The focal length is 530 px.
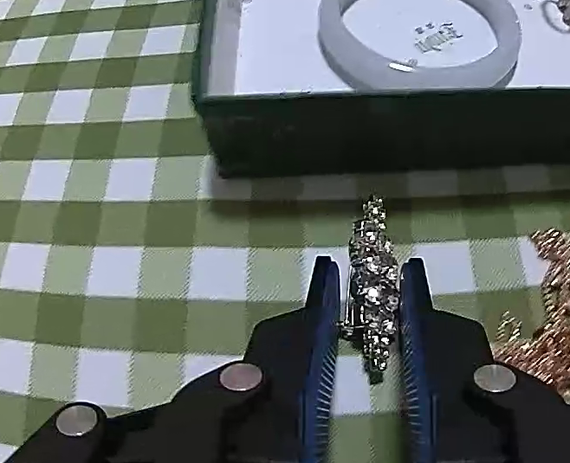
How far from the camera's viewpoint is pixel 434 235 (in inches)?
5.41

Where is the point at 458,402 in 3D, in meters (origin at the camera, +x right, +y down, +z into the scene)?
(0.025, 0.026, 0.074)

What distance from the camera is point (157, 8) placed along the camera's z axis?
186mm

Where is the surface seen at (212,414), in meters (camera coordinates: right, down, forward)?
(-0.011, 0.026, 0.073)

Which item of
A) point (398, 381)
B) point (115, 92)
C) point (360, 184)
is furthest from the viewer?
point (115, 92)

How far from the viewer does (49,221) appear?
14.6cm

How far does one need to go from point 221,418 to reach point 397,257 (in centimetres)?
7.6

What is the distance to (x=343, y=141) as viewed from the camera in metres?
0.132

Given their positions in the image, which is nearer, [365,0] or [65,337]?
[65,337]

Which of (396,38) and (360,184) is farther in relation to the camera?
(396,38)

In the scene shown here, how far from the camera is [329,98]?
0.115m

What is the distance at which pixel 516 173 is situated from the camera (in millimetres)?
144

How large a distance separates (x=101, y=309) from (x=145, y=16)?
11.2cm

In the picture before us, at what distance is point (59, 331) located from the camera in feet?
0.433

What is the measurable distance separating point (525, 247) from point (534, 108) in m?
0.038

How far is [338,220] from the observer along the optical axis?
0.465 feet

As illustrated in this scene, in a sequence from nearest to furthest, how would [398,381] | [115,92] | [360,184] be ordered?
[398,381] < [360,184] < [115,92]

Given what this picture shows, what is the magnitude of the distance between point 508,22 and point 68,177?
0.504 ft

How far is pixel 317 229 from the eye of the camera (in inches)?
5.55

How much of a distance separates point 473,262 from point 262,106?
0.067 meters

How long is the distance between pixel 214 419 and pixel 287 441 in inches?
0.41

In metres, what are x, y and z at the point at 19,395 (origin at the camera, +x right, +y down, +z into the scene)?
(-0.070, 0.045, 0.124)

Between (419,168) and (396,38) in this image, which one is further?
(396,38)
